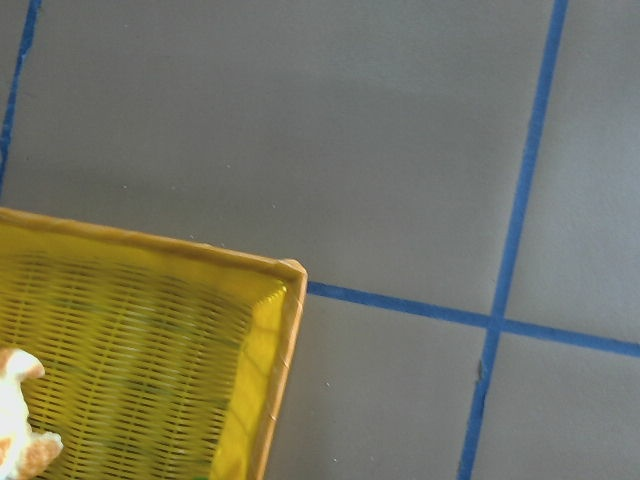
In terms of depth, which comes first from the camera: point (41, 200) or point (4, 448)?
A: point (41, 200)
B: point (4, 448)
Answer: B
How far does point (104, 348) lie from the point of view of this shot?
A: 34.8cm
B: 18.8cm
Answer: A
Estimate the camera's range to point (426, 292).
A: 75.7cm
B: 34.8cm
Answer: B
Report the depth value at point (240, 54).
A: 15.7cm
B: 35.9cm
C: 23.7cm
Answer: B
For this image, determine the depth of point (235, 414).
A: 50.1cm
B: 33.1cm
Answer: B
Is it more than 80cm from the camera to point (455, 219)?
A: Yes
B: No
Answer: B
